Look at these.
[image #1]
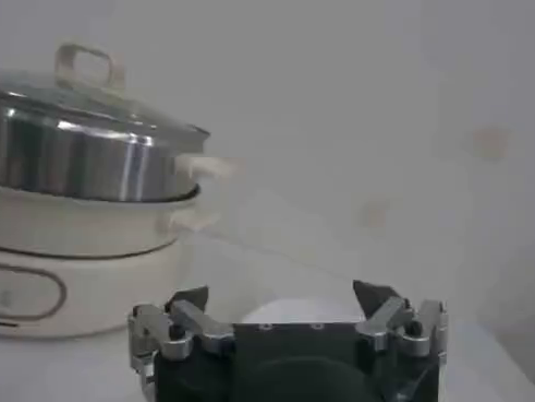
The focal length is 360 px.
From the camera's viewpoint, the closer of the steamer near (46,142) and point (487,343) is the steamer near (46,142).
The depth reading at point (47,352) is 33.6 centimetres.
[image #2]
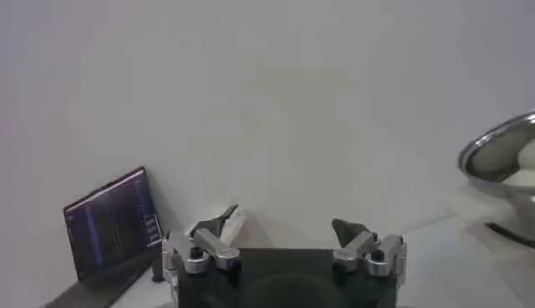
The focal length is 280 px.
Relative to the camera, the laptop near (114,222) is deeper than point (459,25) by 26.4 centimetres.
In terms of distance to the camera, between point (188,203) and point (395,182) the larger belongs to point (188,203).
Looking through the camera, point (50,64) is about 83.0 centimetres away.
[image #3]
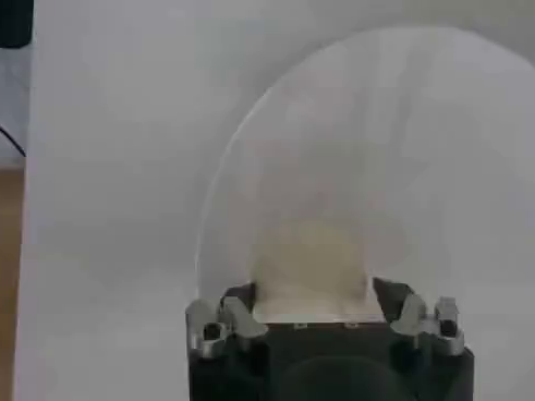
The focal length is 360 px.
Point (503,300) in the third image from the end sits 65.4 centimetres from the camera.
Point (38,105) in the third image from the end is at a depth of 28.9 centimetres.
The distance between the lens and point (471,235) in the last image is 25.4 centimetres.
